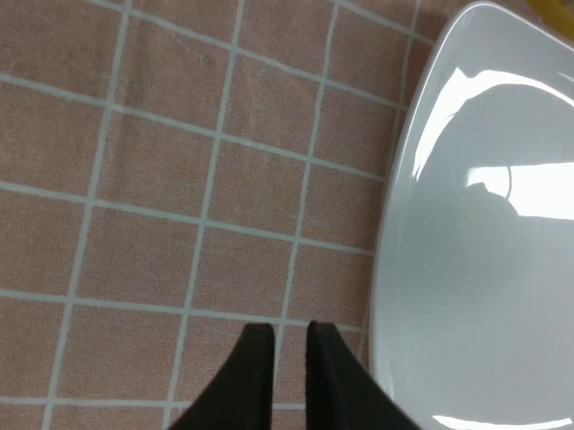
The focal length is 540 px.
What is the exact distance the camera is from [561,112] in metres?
0.338

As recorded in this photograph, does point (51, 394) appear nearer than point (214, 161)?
Yes

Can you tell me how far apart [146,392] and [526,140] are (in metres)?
0.251

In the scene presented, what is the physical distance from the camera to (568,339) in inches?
13.50

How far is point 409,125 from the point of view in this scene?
27.0 centimetres

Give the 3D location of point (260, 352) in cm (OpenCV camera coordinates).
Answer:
(-0.5, 2.5, 9.9)

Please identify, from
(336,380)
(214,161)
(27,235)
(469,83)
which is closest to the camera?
(336,380)

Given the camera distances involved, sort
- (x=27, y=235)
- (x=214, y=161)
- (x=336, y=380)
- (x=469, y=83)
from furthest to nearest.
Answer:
(x=469, y=83), (x=214, y=161), (x=27, y=235), (x=336, y=380)

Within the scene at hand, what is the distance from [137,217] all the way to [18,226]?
1.78 inches

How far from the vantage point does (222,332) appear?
0.243m

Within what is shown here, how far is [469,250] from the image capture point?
30.0 centimetres

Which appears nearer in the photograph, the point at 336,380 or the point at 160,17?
the point at 336,380

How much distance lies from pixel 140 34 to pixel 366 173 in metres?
0.129

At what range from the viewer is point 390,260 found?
27.1 centimetres

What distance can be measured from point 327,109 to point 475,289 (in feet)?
0.426

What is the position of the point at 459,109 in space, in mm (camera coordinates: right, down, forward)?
(92, -57, 294)

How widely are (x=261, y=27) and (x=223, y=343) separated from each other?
0.147 metres

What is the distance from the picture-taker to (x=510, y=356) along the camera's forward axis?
0.317 metres

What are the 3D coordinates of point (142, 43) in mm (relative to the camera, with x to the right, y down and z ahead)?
(-61, -72, 227)

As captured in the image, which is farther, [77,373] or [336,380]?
[77,373]

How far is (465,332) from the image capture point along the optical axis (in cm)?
29.9

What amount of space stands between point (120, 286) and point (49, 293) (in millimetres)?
27

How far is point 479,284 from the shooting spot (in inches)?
11.97
